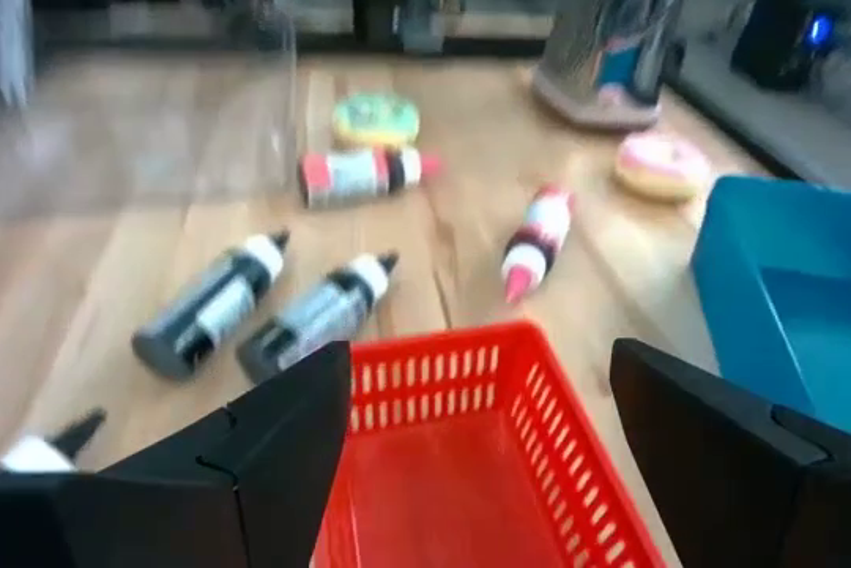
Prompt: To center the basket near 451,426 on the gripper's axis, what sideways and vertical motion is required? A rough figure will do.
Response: Go 1 cm to the left and 11 cm down.

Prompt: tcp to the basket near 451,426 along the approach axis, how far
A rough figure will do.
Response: Estimated 13 cm.

